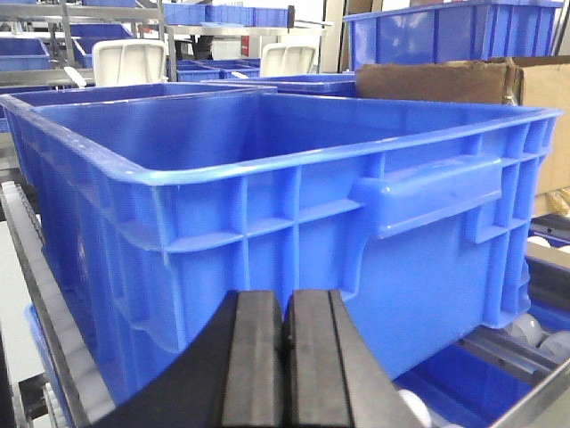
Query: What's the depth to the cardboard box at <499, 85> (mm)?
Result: 515mm
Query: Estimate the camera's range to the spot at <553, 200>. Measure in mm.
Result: 567mm
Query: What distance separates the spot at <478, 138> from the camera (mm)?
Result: 288mm
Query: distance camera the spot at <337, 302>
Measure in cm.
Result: 10.2cm
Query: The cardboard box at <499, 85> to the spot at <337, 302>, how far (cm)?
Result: 50.5cm
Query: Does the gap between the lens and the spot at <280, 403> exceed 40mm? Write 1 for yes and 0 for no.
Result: 1
